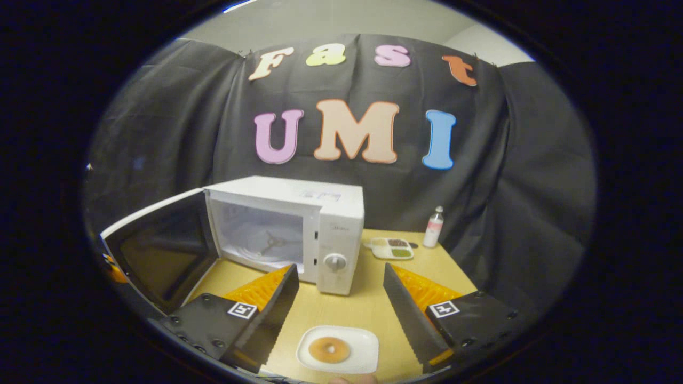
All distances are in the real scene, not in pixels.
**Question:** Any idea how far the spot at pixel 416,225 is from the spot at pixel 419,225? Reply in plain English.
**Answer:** Best guess: 0.018 metres.

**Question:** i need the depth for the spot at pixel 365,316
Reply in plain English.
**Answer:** Roughly 0.291 metres from the viewpoint.

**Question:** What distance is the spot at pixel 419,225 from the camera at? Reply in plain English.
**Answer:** Roughly 0.782 metres.

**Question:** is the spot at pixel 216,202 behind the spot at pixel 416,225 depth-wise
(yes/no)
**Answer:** No.

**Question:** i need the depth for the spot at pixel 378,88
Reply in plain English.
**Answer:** The camera is 0.636 metres from the spot at pixel 378,88.

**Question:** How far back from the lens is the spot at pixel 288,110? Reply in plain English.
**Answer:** Approximately 0.715 metres.

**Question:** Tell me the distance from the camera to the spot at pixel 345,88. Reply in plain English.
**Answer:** It's 0.660 metres away.

